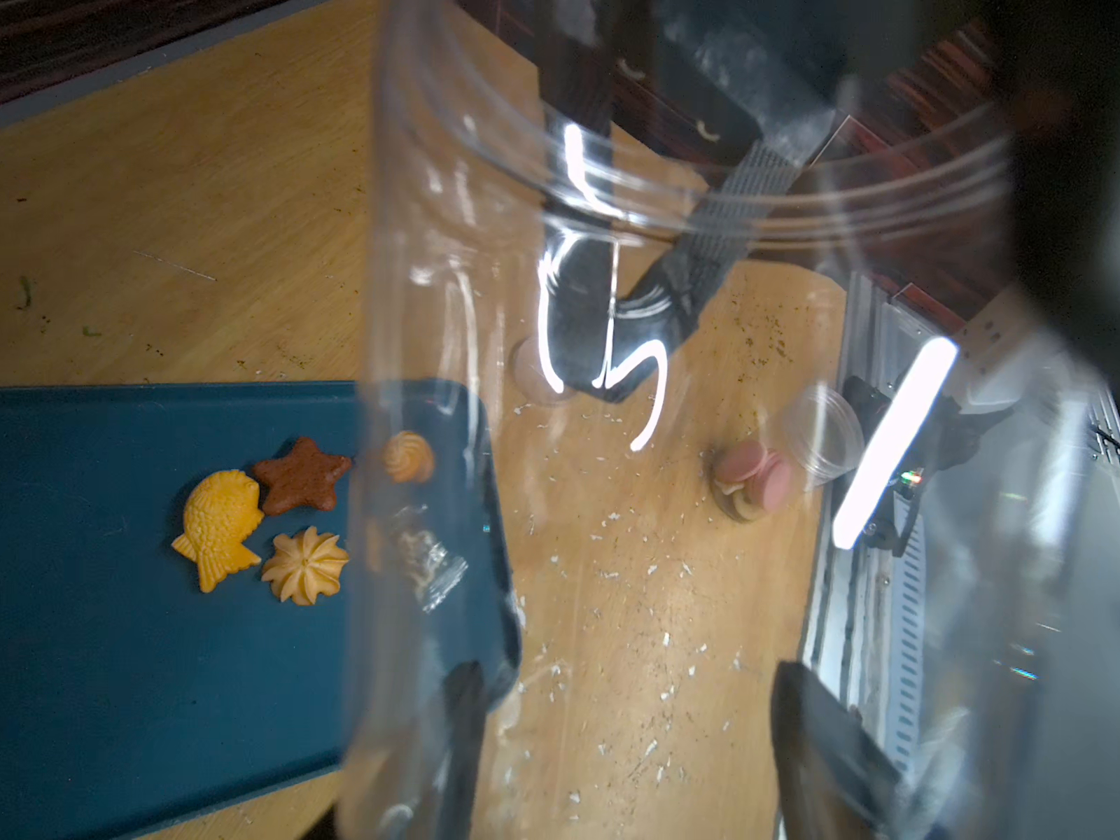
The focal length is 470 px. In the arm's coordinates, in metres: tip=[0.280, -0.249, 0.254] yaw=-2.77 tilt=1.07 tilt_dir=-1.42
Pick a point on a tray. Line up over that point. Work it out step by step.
Tray: at (132, 701)
Going straight down, the gripper lands at: (472, 726)
Offset right in the image ≈ -0.169 m
Offset up in the image ≈ 0.010 m
Image right, in the arm's axes = (cos(yaw), sin(yaw)) = (cos(-2.77), sin(-2.77)) = (-0.932, -0.363)
Image up, in the arm's axes = (-sin(yaw), cos(yaw)) = (0.363, -0.932)
Move = offset right · image right + offset up · image up = -0.169 · (-0.932, -0.363) + 0.010 · (0.363, -0.932) = (0.161, 0.052) m
New position = tip + move = (0.280, -0.249) + (0.161, 0.052) = (0.441, -0.197) m
Length of the move = √(0.161² + 0.052²) = 0.169 m
Lined up before moving (within 0.02 m)? 0.169 ≥ 0.02, so no
